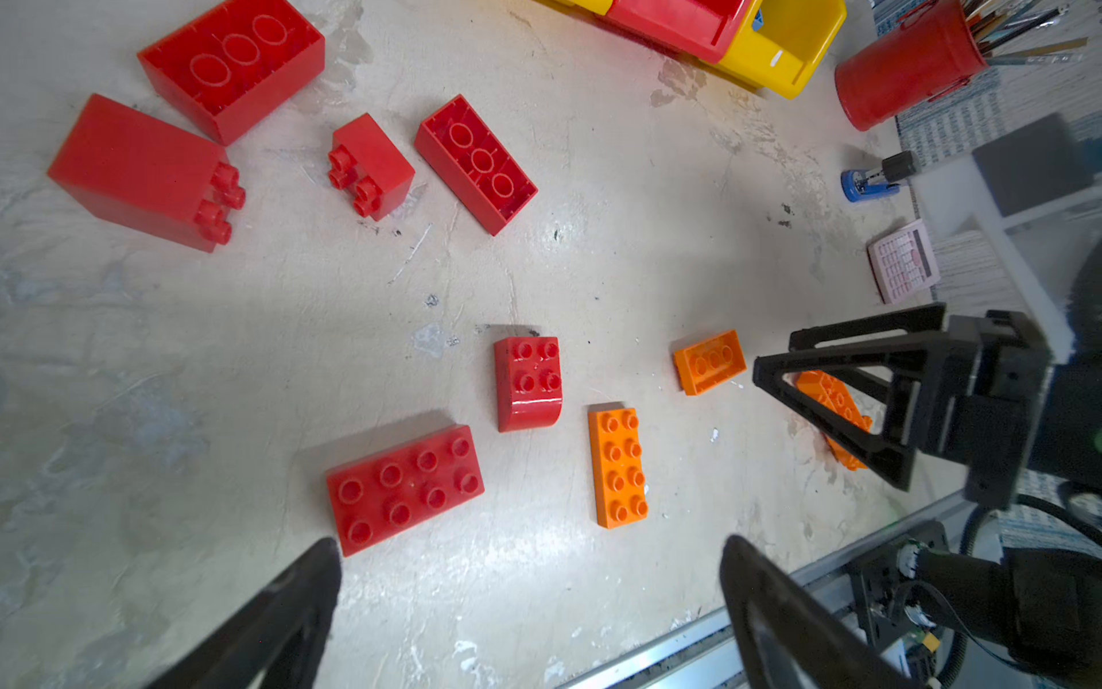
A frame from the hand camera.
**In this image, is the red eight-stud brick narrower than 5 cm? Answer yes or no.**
Yes.

